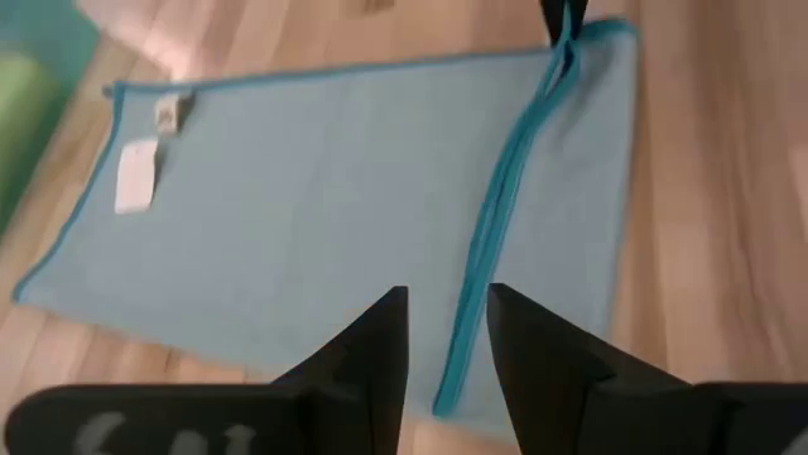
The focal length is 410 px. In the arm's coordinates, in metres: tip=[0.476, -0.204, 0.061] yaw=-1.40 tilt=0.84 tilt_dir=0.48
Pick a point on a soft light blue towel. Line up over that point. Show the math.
Soft light blue towel: pixel (323, 177)
Spot straight below the gripper: (484, 343)
Offset right in the image ≈ -0.080 m
Offset up in the image ≈ 0.093 m
Image right, in the arm's axes = (cos(yaw), sin(yaw)) = (cos(-1.40), sin(-1.40)) = (0.170, -0.985)
Image up, in the arm's axes = (-sin(yaw), cos(yaw)) = (0.985, 0.170)
Move = offset right · image right + offset up · image up = -0.080 · (0.170, -0.985) + 0.093 · (0.985, 0.170) = (0.078, 0.095) m
Goal = tip + move = (0.476, -0.204) + (0.078, 0.095) = (0.554, -0.109) m
Length of the move = √(0.078² + 0.095²) = 0.123 m
Lined up to begin with (within 0.02 m)? 0.123 ≥ 0.02, so no
